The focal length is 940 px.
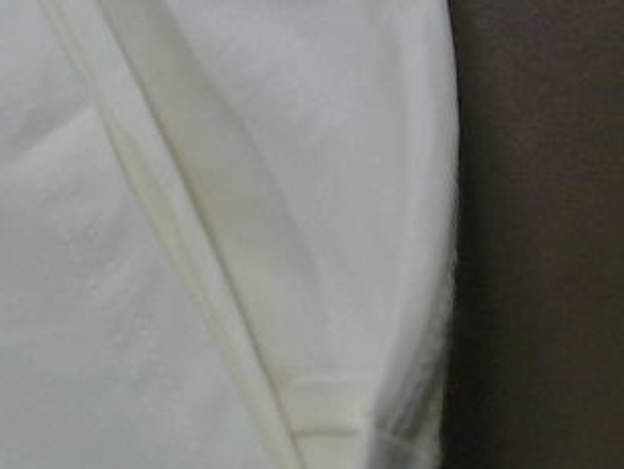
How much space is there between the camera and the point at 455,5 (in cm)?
21.7

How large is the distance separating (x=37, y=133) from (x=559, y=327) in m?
0.129

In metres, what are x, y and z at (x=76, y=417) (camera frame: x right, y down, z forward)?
(-0.053, 0.041, 0.215)

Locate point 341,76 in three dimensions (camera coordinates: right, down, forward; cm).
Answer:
(0.7, -3.5, 20.9)

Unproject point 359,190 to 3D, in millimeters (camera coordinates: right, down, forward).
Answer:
(10, -10, 205)

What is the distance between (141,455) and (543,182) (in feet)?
0.354

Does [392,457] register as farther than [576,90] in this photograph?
No

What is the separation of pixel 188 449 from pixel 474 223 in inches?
3.17

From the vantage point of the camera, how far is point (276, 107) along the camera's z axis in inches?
8.30

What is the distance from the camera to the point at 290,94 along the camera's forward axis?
0.210 m

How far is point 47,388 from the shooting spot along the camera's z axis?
8.55 inches

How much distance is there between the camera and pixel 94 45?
22.0cm

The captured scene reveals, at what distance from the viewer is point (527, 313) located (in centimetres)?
21.5

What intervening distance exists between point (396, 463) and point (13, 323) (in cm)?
10.1

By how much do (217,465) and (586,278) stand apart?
0.297 feet

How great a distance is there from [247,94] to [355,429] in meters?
0.078

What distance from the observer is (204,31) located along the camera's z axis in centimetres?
21.5

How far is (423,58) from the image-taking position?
0.679 ft

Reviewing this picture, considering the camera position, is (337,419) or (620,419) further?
(620,419)

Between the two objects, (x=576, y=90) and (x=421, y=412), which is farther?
(x=576, y=90)

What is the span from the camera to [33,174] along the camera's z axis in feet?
0.724
